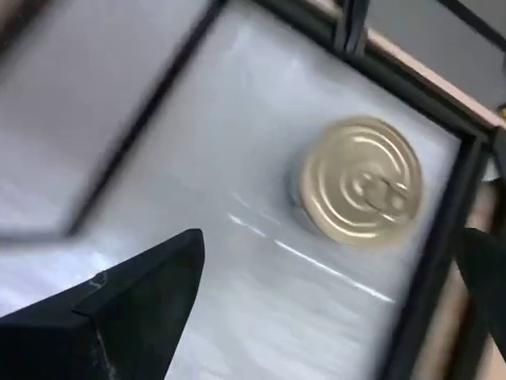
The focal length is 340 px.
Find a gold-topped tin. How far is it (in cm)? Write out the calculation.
Position in the image: (361, 182)
Edges: (359, 116), (359, 246)
Span in the image = 246 - 116 = 130 px
Real span ≈ 8.3 cm
Distance = focal length · real span / span in the image = 340 · 8.3 / 130 = 21.7 cm
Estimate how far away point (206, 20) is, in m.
0.244
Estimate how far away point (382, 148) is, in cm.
22.5
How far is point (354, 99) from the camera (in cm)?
27.0
